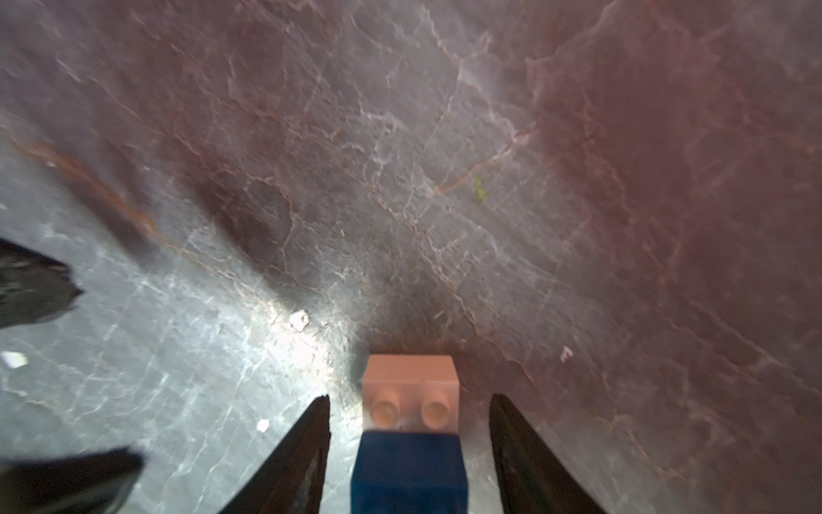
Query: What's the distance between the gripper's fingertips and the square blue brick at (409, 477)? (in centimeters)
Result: 1.8 cm in a straight line.
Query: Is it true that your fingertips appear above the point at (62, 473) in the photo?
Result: Yes.
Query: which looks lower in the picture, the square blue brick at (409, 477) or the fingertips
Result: In the picture, the square blue brick at (409, 477) appears lower than the fingertips.
